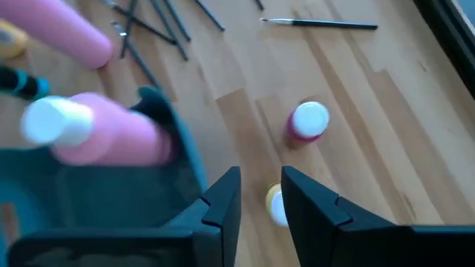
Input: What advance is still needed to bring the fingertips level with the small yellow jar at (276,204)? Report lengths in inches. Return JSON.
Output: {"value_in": 2.3}
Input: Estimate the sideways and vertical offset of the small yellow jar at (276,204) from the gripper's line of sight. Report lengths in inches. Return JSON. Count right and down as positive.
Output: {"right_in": 0.6, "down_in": 2.4}
